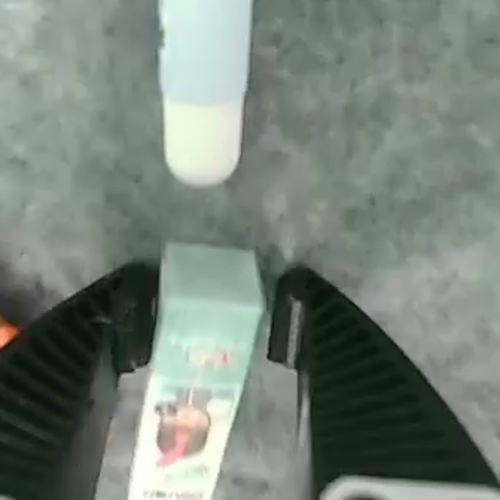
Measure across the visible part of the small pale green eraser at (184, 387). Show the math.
Real span ≈ 1.6 cm
Opposite edges: (146, 381), (240, 396)
Span in pixels = √((240 - 146)² + (396 - 381)²) = 95 px
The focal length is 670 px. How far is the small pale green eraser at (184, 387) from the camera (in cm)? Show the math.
Depth = focal length · real span / span in pixels = 670 · 1.6 / 95 = 11.3 cm
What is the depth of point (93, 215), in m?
0.113
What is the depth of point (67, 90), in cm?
10.1
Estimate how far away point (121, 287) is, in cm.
11.3
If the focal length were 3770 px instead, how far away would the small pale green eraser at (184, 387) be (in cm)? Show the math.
Depth = focal length · real span / span in pixels = 3770 · 1.6 / 95 = 63.5 cm
